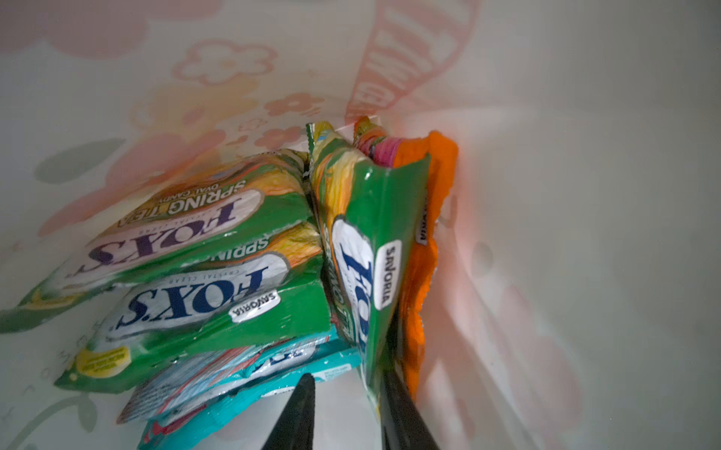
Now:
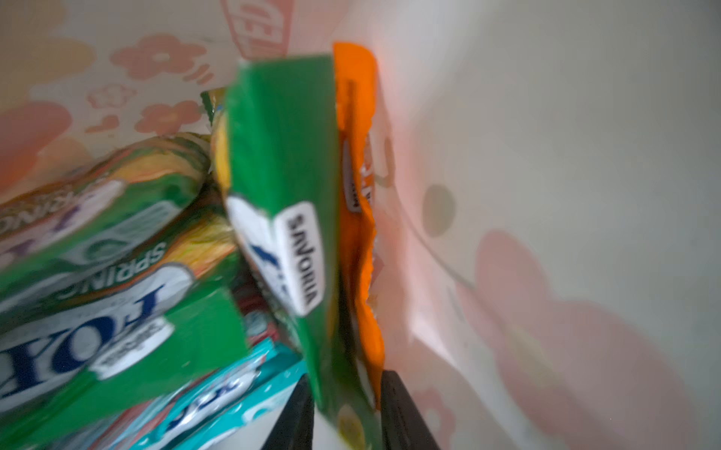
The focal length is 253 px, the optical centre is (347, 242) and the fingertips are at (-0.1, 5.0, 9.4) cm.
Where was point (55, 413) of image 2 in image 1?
[201, 337]
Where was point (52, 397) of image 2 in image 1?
[199, 326]
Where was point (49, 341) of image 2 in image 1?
[191, 289]
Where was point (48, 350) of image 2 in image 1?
[190, 295]
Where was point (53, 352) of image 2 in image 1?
[193, 297]
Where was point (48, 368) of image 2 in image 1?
[191, 307]
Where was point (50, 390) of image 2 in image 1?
[195, 321]
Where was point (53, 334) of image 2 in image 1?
[194, 285]
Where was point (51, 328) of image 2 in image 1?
[192, 280]
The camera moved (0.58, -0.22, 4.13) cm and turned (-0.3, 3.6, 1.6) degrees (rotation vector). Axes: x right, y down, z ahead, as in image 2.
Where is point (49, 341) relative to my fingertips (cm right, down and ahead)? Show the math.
In image 1: (191, 289)
Lens distortion: small
Without the rotation = (191, 289) rotated by (0.3, -3.6, -1.6) degrees = (170, 294)
Disparity in x = 170 - 49 = 121 px
Pixels from centre = 170 - 347 = -177 px
Depth = (focal length × move right - pixels from centre × move ahead) / disparity = (253 × 0.58 - (-177) × 4.13) / 121 = (146.74 - (-731.01)) / 121 = 877.75 / 121 = 7.3 cm
Right of the camera ≈ -8.6 cm
Down from the camera ≈ 2.6 cm
Offset = (right, down, depth) - fingertips = (-8.6, 2.6, 7.3) - (-0.1, 5.0, 9.4) = (-8.5, -2.4, -2.1) cm
Would the fingertips close on that exact spot? no
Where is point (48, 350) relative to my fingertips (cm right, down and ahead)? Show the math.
In image 1: (190, 295)
Lens distortion: small
Without the rotation = (190, 295) rotated by (0.3, -3.6, -1.6) degrees = (169, 301)
Disparity in x = 169 - 48 = 121 px
Pixels from centre = 169 - 347 = -178 px
Depth = (focal length × move right - pixels from centre × move ahead) / disparity = (253 × 0.58 - (-178) × 4.13) / 121 = (146.74 - (-735.14)) / 121 = 881.88 / 121 = 7.3 cm
Right of the camera ≈ -8.7 cm
Down from the camera ≈ 2.9 cm
Offset = (right, down, depth) - fingertips = (-8.7, 2.9, 7.3) - (-0.1, 5.0, 9.4) = (-8.6, -2.1, -2.1) cm
Would the fingertips close on that exact spot? no
